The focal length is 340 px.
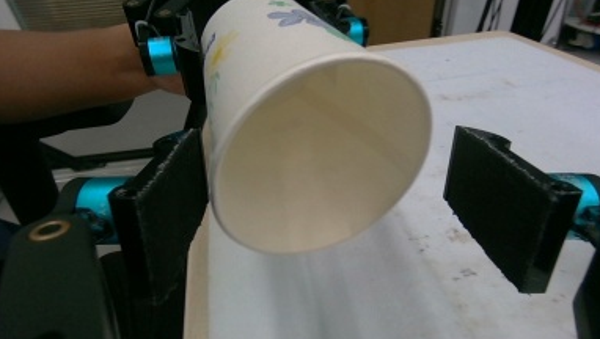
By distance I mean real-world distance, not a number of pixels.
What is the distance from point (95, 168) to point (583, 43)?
3.005 m

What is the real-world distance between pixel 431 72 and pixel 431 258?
326mm

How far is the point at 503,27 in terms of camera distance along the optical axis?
1323mm

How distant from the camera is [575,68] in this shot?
456 millimetres

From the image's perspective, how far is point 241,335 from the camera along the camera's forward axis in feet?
0.632

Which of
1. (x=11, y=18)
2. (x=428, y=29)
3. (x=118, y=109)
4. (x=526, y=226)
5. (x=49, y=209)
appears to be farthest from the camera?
(x=428, y=29)

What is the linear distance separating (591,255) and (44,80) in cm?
45.6

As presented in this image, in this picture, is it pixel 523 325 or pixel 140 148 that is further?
pixel 140 148

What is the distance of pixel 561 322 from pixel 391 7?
6.205 ft

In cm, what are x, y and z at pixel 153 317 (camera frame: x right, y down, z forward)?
(-13.7, 13.9, 31.8)

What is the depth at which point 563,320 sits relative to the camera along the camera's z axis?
0.615 feet

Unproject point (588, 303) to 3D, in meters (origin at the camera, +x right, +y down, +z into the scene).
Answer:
(0.057, 0.027, 0.067)

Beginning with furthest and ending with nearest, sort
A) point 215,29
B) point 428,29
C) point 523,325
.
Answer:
point 428,29 > point 523,325 > point 215,29

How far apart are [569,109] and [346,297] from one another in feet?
1.135

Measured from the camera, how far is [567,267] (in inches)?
8.43

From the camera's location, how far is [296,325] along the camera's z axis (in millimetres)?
196

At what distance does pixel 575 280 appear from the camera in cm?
20.6

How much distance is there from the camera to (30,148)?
0.392m

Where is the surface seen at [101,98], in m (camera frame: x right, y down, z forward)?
(-0.195, -0.070, 0.334)

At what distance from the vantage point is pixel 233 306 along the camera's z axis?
20.7 cm

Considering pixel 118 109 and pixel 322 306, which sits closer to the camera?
pixel 322 306

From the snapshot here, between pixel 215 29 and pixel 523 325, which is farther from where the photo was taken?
pixel 523 325
